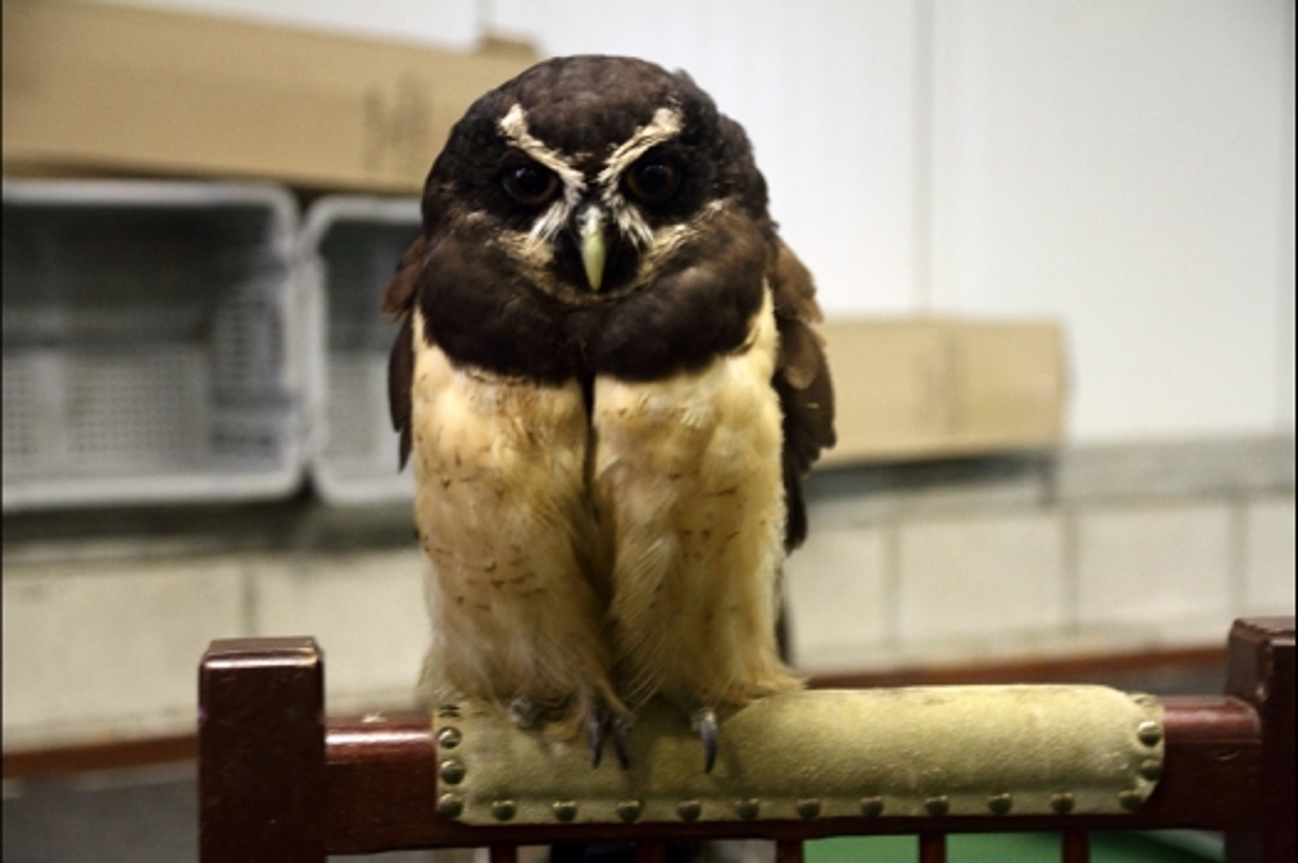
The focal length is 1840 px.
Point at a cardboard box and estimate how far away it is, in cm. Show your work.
Pixel: (945, 386)
Edges: (836, 391), (1064, 384)
Apparent size = sqrt((1064 - 836)**2 + (391 - 384)**2) = 228 px
Real size ~ 28.4 cm
Depth = focal length * real size / apparent size = 1840 * 28.4 / 228 = 229.2 cm
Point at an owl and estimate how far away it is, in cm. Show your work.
Pixel: (606, 404)
Edges: (592, 58), (621, 760)
Apparent size = sqrt((621 - 592)**2 + (760 - 58)**2) = 703 px
Real size ~ 40.1 cm
Depth = focal length * real size / apparent size = 1840 * 40.1 / 703 = 105.0 cm
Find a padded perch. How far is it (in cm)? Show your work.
Pixel: (819, 760)
Edges: (438, 780), (1160, 745)
Apparent size = sqrt((1160 - 438)**2 + (780 - 745)**2) = 723 px
Real size ~ 40.4 cm
Depth = focal length * real size / apparent size = 1840 * 40.4 / 723 = 102.8 cm
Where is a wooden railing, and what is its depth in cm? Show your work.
Pixel: (391, 775)
Edges: (206, 775), (1289, 767)
Apparent size = sqrt((1289 - 206)**2 + (775 - 767)**2) = 1083 px
Real size ~ 58.1 cm
Depth = focal length * real size / apparent size = 1840 * 58.1 / 1083 = 98.7 cm
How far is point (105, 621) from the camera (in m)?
2.03
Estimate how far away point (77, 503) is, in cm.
193.3
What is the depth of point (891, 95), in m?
2.27
